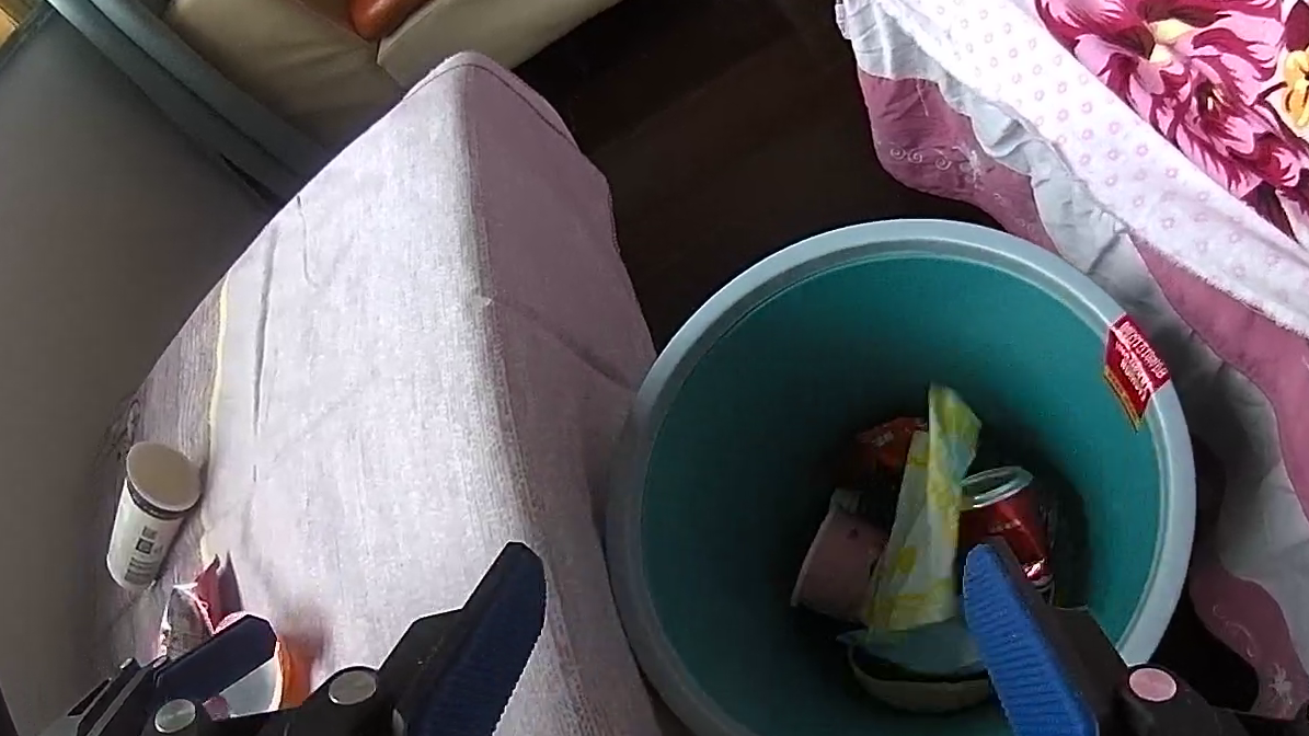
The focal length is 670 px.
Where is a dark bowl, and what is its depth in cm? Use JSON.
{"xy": [921, 686], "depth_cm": 31.8}
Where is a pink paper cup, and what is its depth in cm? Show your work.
Position in the image: (839, 560)
Edges: (822, 615), (857, 517)
Apparent size = sqrt((857 - 822)**2 + (615 - 517)**2) = 104 px
Actual size ~ 6.2 cm
Depth = focal length * actual size / apparent size = 670 * 6.2 / 104 = 39.9 cm
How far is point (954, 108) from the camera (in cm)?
47.7
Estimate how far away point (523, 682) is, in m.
0.199
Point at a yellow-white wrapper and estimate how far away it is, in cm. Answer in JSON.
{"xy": [927, 538], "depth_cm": 35.0}
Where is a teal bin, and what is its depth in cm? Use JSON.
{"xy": [724, 439], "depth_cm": 33.7}
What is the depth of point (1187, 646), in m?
0.406
